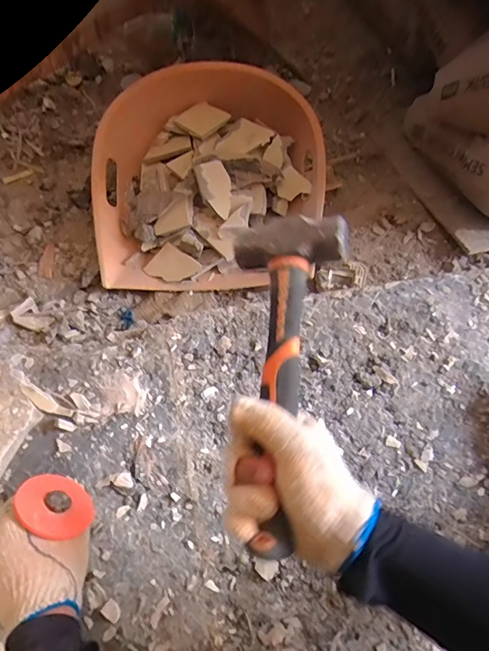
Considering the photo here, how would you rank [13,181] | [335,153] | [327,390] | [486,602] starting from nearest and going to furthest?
[486,602] < [327,390] < [13,181] < [335,153]

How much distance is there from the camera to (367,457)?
1.774 ft

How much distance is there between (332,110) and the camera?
98.5cm

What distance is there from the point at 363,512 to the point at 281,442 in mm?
75

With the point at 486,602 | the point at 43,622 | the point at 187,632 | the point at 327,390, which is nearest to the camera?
the point at 486,602

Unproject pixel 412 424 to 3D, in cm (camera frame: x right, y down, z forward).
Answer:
(23.0, 13.5, 55.8)

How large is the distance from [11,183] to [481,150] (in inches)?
35.06

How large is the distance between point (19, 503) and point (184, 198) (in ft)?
1.665

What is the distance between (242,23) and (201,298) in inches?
27.94

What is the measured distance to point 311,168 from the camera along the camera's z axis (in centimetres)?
74.2

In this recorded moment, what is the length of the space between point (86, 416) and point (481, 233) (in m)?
0.759

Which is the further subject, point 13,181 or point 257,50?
point 257,50

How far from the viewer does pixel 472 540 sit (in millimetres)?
509

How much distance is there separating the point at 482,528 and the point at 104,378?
20.83 inches

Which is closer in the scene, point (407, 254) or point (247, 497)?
point (247, 497)

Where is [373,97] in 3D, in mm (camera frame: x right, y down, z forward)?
(290, -510, 912)

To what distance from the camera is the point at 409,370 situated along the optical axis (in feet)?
1.938

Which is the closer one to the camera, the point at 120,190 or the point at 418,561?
the point at 418,561

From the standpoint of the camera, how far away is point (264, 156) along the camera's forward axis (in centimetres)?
76.9

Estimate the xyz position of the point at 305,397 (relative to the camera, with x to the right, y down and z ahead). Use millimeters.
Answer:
(85, 100, 568)

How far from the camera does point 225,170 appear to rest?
27.58 inches

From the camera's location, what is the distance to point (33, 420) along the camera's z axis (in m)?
0.531

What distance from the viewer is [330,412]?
56.2cm
